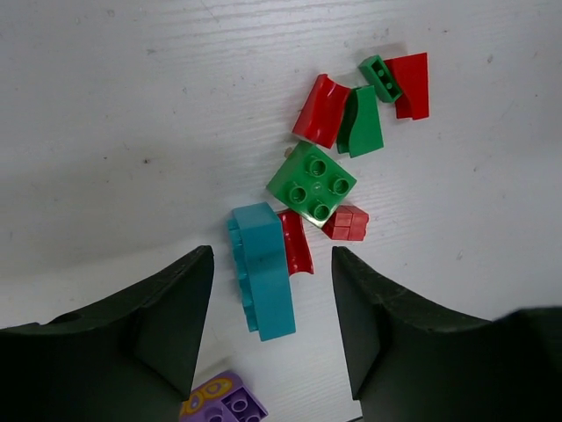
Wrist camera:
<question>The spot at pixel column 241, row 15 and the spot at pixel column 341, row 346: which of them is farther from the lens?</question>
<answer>the spot at pixel column 341, row 346</answer>
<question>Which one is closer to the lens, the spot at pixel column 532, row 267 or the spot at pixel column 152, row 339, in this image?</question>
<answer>the spot at pixel column 152, row 339</answer>
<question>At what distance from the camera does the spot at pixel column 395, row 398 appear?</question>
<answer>0.071 m</answer>
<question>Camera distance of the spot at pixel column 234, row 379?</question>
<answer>0.203 m</answer>
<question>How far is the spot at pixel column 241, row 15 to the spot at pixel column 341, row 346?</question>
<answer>0.203 m</answer>
